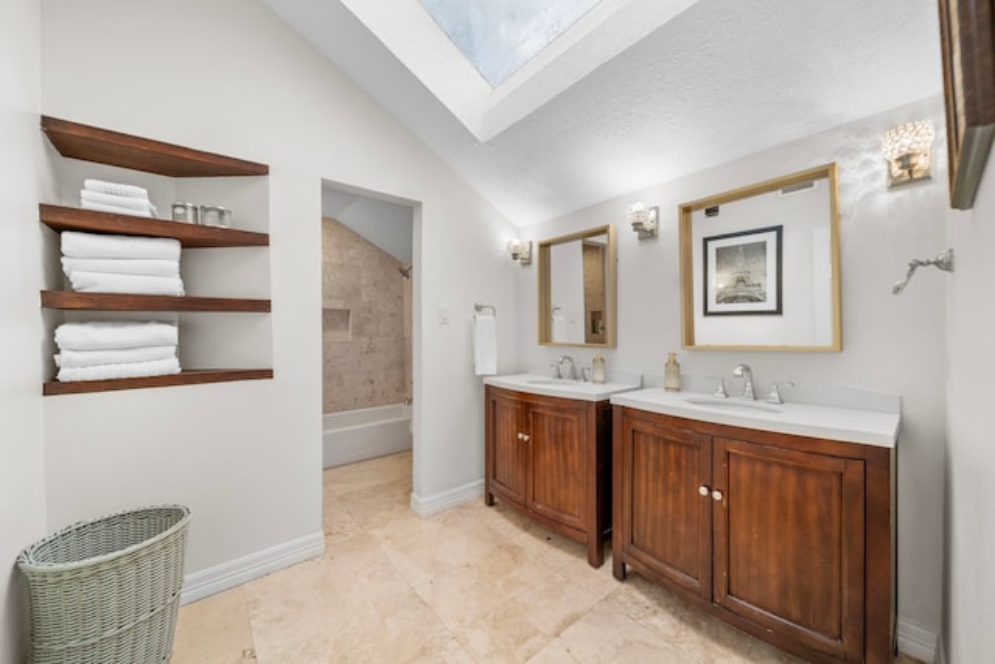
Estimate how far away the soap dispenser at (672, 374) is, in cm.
197.6
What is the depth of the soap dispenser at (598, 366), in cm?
231.6
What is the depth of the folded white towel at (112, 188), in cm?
151.1
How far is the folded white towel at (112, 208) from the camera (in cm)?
149.5
